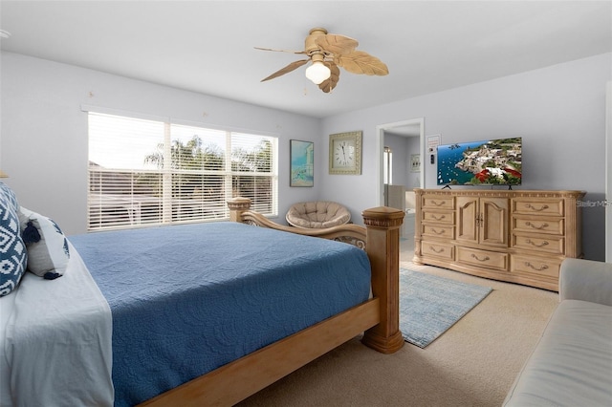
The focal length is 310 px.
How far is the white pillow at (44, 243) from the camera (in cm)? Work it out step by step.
Opposite edges: (38, 213), (50, 279)
Actual size ≈ 26.5 cm
Size in the image = √((50 − 38)² + (279 − 213)²) = 67 px
Distance from the camera = focal length × actual size ÷ size in the image = 310 × 26.5 ÷ 67 = 122.6 cm
